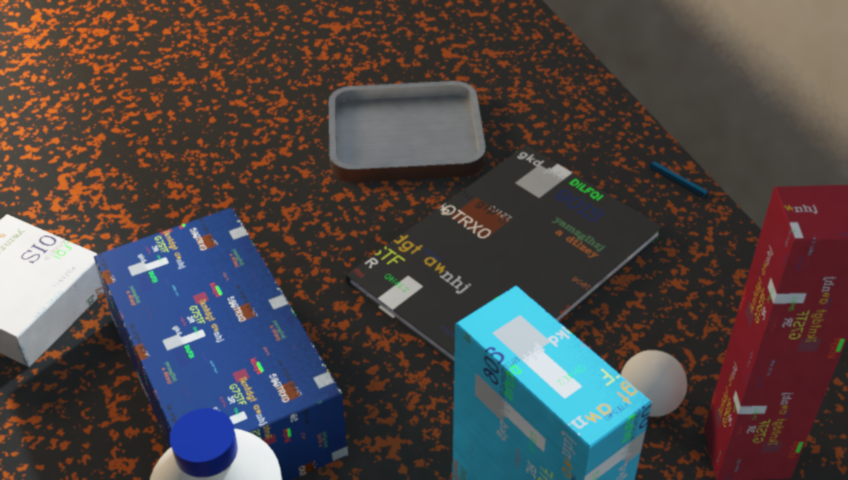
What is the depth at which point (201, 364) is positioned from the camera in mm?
644

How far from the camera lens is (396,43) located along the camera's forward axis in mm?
964

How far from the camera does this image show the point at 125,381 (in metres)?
0.714

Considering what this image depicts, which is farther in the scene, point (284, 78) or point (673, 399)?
point (284, 78)

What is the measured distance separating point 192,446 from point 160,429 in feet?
0.582

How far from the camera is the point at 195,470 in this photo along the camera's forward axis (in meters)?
0.520

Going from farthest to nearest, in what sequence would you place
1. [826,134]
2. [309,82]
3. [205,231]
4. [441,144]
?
[826,134] → [309,82] → [441,144] → [205,231]

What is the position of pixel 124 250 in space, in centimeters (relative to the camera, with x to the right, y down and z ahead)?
(-18.7, 0.7, 70.8)

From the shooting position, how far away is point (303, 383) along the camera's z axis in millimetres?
634

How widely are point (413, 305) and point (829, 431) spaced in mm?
269

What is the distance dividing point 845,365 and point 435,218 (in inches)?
11.35

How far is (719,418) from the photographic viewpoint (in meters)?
0.649

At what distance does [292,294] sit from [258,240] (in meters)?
0.059

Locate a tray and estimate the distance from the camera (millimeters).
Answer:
(405, 132), 877 millimeters

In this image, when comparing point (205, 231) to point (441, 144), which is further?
point (441, 144)

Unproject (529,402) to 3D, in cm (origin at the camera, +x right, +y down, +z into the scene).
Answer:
(4.7, 7.2, 50.2)

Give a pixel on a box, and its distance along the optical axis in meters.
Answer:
(40, 288), 0.729 meters

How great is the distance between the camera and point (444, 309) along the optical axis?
2.433 feet

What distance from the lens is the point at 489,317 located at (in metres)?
0.527
